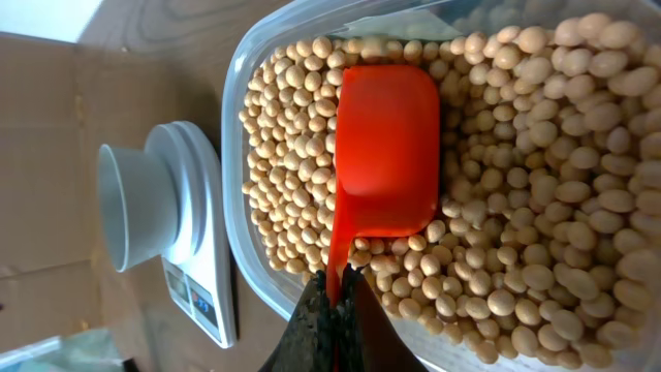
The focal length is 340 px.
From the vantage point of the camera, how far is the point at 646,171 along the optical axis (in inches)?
2.79

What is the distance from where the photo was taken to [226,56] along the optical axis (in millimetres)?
297

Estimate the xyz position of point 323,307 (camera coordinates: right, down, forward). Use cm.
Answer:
(-0.1, 2.9, 8.0)

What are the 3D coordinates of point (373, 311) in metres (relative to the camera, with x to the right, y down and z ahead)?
(0.010, 0.027, 0.071)

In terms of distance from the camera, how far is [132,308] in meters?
0.667

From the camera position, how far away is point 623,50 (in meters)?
0.075

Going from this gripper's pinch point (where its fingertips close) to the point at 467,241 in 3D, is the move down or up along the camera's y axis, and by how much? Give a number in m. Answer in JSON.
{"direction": "up", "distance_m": 0.017}

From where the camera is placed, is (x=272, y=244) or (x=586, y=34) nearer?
(x=586, y=34)

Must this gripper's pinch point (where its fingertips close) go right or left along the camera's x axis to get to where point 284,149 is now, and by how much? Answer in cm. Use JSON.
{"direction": "left", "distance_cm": 1.9}

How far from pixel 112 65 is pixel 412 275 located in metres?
0.696

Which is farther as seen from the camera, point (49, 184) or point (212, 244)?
point (49, 184)

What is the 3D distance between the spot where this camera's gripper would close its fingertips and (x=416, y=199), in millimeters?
41

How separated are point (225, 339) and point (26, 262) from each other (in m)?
0.890

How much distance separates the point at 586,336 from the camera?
79 mm

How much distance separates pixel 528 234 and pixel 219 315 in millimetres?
295

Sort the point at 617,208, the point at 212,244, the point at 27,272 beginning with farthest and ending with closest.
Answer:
1. the point at 27,272
2. the point at 212,244
3. the point at 617,208

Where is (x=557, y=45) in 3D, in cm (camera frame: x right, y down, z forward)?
(6.0, -3.6, 8.7)

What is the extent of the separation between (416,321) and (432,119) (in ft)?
0.214

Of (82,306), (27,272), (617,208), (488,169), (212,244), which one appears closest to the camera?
(617,208)

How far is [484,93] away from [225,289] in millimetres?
286

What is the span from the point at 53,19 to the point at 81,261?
639 mm

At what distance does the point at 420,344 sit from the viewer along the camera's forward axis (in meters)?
0.107

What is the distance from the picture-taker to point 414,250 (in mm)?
111

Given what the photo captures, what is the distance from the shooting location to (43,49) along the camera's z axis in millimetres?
854

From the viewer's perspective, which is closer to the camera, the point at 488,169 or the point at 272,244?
the point at 488,169

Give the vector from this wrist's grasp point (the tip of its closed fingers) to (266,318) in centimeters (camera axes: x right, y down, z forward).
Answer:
(-5.2, 8.1, 19.3)

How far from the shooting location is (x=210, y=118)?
33.2cm
